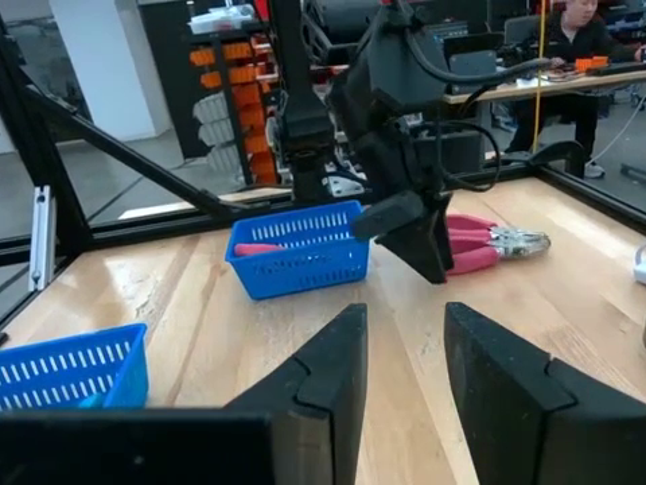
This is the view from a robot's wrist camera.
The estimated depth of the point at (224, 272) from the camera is 54.7 centimetres.
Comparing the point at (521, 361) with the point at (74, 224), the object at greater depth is the point at (74, 224).
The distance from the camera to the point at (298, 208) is 66.9 centimetres.
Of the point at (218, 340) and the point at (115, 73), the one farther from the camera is the point at (115, 73).
